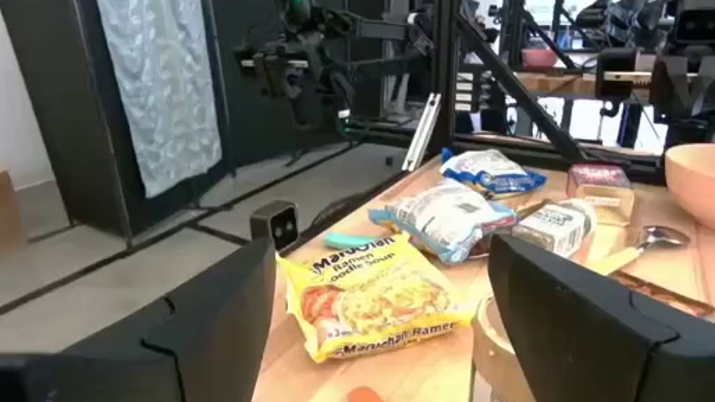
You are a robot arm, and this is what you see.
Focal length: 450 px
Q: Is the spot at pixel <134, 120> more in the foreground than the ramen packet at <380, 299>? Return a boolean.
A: False
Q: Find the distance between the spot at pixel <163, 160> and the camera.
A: 2.6 m
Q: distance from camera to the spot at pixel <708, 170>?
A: 0.6 m
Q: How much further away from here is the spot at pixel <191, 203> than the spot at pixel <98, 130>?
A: 0.6 m
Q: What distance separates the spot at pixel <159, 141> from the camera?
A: 2.5 m
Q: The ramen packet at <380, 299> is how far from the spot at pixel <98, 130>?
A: 2.4 m
